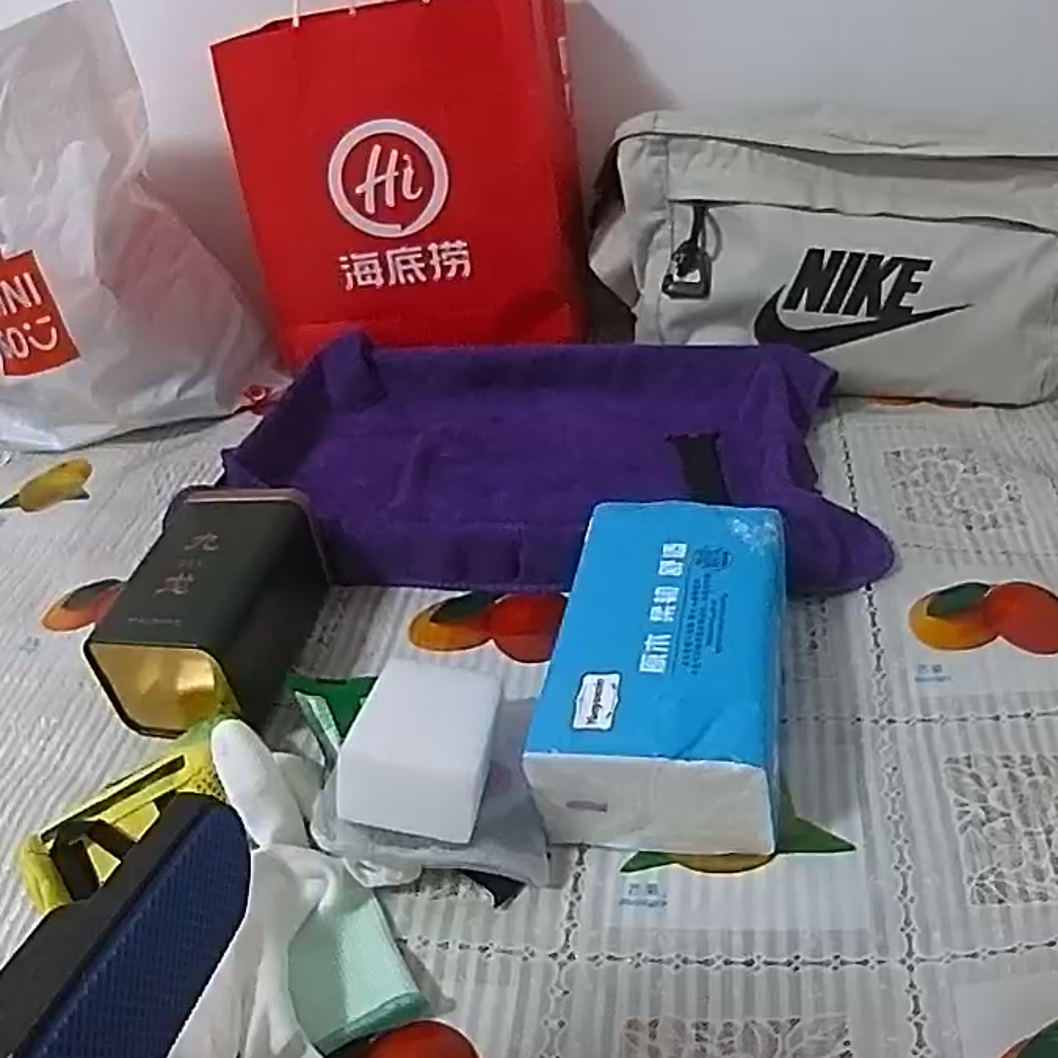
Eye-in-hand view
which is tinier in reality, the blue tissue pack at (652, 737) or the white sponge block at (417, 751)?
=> the white sponge block
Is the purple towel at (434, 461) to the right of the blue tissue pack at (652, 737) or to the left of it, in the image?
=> left
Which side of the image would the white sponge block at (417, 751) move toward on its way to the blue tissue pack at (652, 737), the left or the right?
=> right
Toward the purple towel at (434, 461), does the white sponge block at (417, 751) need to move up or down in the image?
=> up
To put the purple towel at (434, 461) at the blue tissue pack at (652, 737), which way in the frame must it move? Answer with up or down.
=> down
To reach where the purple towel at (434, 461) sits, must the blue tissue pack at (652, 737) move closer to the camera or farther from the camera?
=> farther
